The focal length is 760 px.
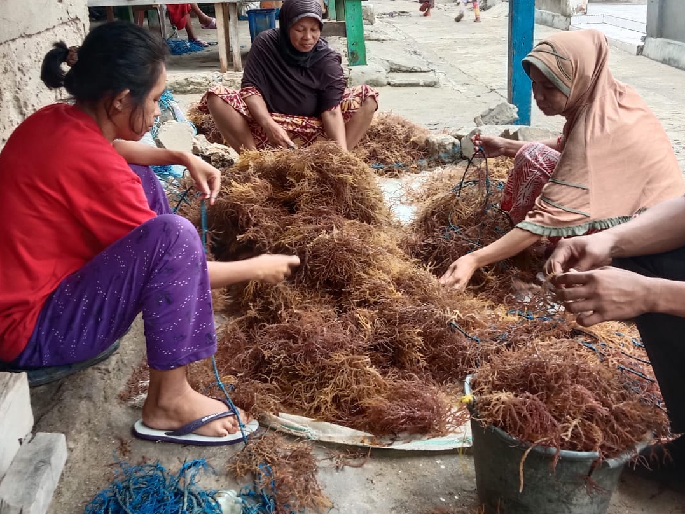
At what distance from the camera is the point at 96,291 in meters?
2.20

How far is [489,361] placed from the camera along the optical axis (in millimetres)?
2504

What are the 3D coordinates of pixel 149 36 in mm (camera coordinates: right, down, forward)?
(-564, -645, 2207)

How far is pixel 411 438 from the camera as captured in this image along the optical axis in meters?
2.43

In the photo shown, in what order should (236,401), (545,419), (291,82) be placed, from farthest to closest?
1. (291,82)
2. (236,401)
3. (545,419)

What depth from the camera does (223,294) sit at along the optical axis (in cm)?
356

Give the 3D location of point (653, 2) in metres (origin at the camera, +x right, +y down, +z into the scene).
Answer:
(4.71, -3.84, 11.05)

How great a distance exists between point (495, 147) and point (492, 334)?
134 centimetres

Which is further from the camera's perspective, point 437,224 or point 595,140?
point 437,224

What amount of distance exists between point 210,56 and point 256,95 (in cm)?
625

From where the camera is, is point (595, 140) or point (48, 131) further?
point (595, 140)

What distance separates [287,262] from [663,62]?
10.3 meters

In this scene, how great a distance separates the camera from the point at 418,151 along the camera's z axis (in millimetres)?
5844

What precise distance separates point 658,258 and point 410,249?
1.73 metres

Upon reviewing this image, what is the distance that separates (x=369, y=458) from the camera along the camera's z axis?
7.77 ft

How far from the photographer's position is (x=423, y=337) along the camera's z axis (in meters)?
2.88

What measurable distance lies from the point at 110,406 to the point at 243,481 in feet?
1.90

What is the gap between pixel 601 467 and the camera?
1.81m

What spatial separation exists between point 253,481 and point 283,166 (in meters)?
1.89

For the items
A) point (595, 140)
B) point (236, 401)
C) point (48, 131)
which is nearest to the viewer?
point (48, 131)

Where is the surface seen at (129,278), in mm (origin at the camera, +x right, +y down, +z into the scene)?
(-602, 59, 2175)

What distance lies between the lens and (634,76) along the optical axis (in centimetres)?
989
